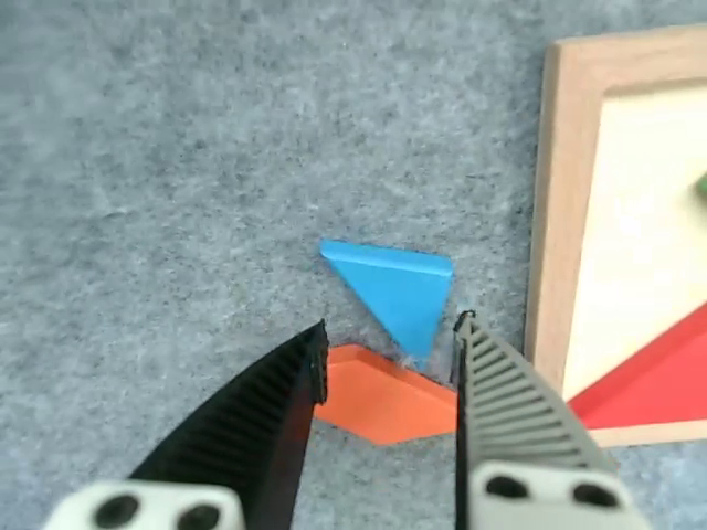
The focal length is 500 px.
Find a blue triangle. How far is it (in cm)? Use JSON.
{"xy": [403, 286], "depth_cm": 12.8}
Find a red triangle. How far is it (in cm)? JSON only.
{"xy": [658, 387], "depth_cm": 14.4}
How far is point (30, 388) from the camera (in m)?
0.157
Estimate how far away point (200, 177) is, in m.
0.122
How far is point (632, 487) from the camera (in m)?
0.178
